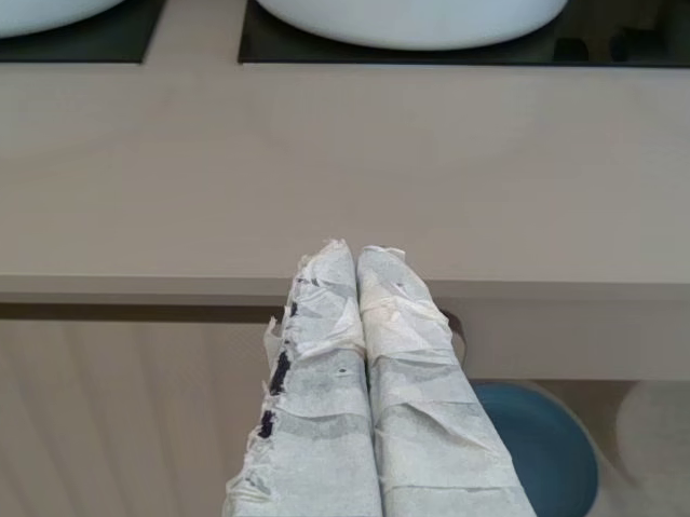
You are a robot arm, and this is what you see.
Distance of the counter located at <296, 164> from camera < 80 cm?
Yes
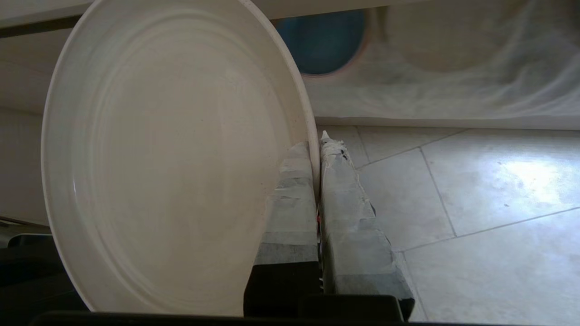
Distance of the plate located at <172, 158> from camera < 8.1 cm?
No
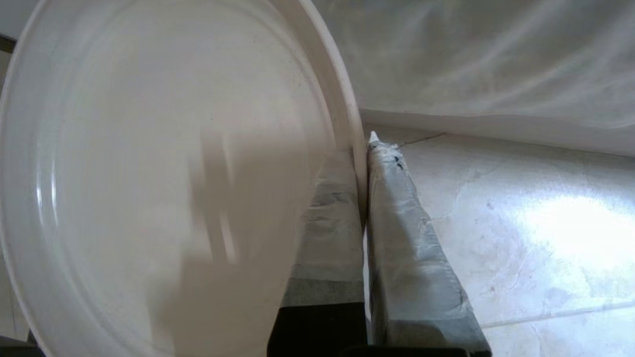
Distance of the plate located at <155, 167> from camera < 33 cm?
Yes
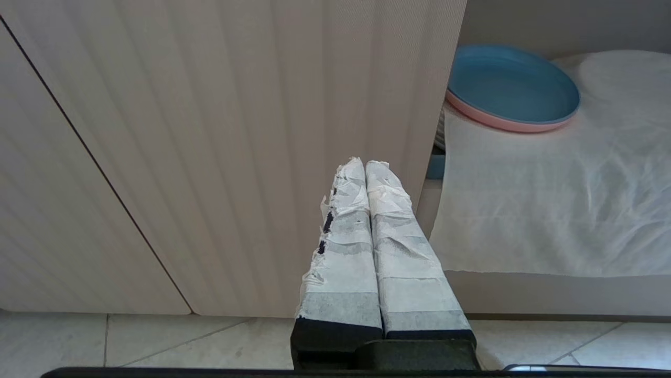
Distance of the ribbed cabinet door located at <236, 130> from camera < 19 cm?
No
